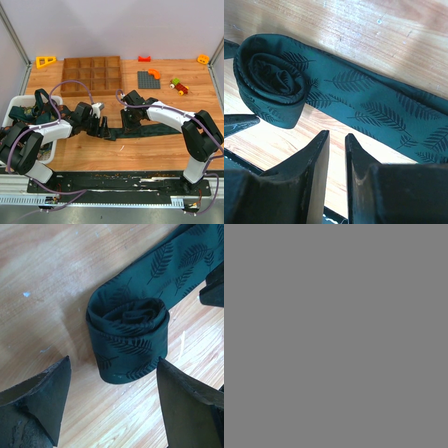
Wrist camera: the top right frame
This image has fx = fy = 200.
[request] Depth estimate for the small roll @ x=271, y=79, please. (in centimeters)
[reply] 15.8 cm
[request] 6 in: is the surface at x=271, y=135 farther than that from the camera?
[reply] yep
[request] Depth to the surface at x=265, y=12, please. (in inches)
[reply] 6.3 in
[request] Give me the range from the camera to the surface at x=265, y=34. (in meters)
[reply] 0.152 m
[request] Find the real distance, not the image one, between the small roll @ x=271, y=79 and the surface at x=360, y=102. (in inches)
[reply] 2.8 in
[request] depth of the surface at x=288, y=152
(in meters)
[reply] 0.249 m
